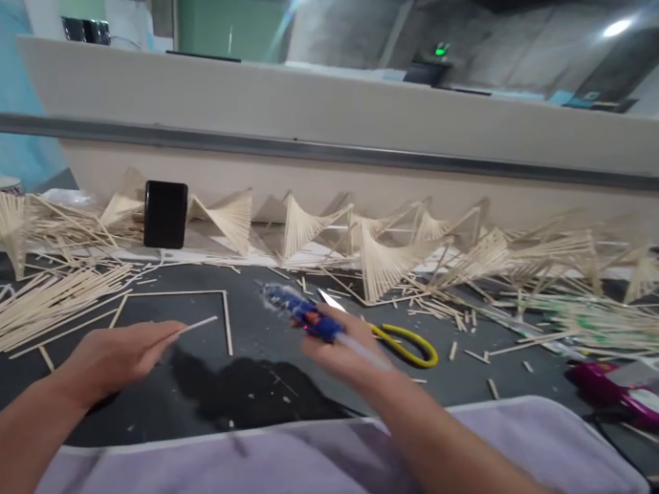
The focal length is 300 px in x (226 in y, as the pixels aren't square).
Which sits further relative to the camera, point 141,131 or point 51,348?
point 141,131

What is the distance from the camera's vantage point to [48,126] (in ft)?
1.469

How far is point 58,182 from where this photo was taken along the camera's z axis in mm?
818

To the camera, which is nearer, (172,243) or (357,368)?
(357,368)

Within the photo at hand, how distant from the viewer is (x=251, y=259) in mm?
614

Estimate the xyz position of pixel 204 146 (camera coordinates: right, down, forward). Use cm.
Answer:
(-24.0, -25.8, 56.7)

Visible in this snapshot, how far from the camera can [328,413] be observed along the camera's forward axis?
0.338m

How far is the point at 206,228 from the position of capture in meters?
0.684

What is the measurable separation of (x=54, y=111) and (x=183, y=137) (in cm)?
21.4

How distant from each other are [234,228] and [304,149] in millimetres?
248

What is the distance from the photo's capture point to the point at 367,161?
2.320 ft

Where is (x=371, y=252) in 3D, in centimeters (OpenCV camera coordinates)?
(6.6, 1.5, 58.7)

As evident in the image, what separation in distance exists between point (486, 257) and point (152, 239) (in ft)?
2.125

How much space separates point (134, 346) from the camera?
242 mm

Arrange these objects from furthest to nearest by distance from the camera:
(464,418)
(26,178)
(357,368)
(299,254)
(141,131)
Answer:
(26,178) → (299,254) → (141,131) → (464,418) → (357,368)

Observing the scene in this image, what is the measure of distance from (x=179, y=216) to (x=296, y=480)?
519 millimetres

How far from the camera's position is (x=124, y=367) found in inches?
9.07

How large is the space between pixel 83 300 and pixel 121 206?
0.269 meters

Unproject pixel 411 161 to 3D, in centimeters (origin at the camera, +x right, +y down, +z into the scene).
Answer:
(15.6, -23.1, 73.6)

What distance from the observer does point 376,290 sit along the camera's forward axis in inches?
22.53

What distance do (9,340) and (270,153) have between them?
1.967 ft

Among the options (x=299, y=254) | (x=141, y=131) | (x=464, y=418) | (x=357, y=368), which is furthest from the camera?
(x=299, y=254)
